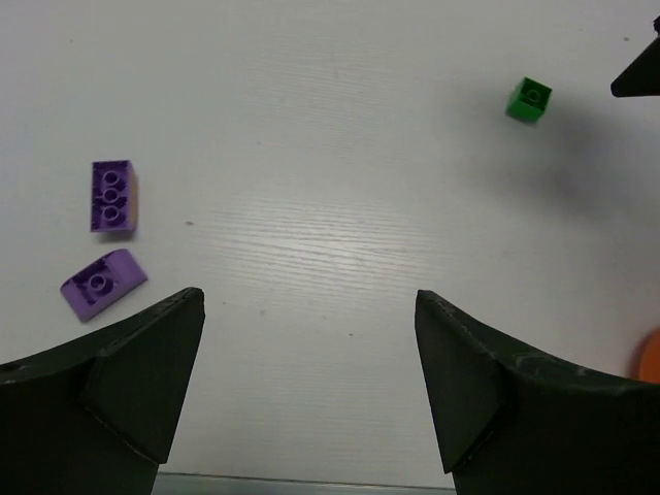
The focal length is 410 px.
Input: Suppose the green lego located at x=530, y=97 gets towed away from the purple lego located at x=113, y=275. Which side of the green lego located at x=530, y=97 is at the front, right or left?
Output: Right
Input: Two claims: the purple lego located at x=113, y=275 is to the left of the green lego located at x=530, y=97, or the purple lego located at x=113, y=275 is to the right of the green lego located at x=530, y=97, from the camera's view. Which direction appears in the true claim: right or left?
Output: Left
